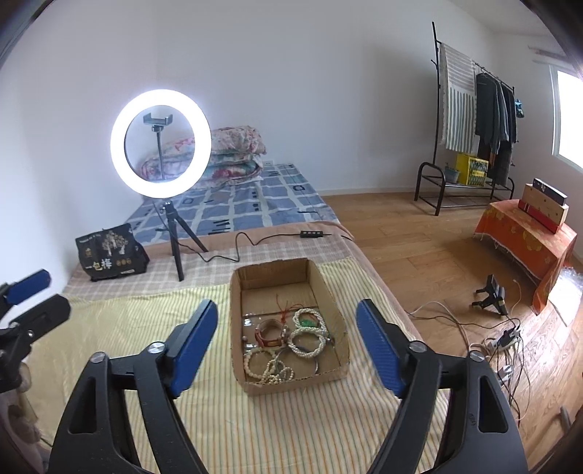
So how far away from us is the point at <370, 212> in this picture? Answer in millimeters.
Its depth is about 1571 millimeters.
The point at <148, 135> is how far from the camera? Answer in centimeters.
117.2 centimeters or so.
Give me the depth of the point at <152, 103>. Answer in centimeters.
Somewhere near 33.9 centimeters.
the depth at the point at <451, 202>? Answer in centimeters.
I'd say 169.3 centimeters.
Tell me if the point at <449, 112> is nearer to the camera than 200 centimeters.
yes
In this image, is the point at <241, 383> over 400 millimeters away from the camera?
no
